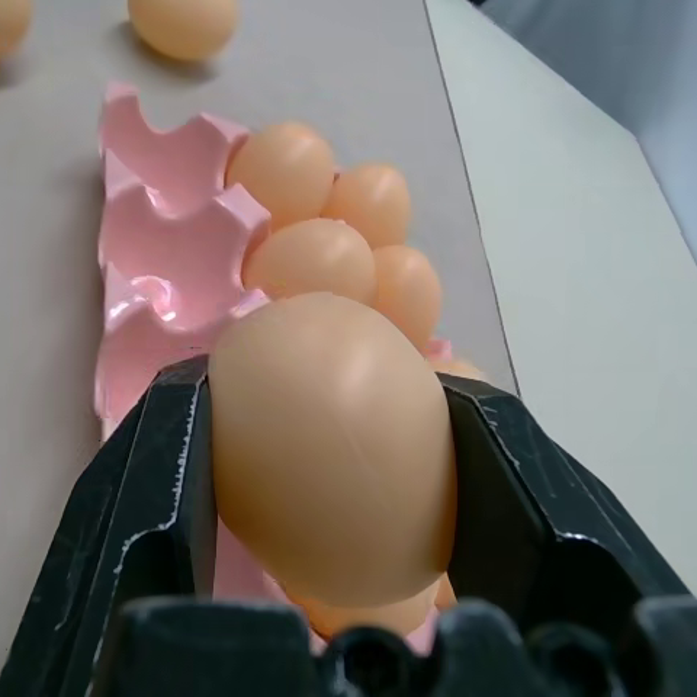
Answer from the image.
- sensor-to-egg seen at x=333, y=446 distance: 3 in.
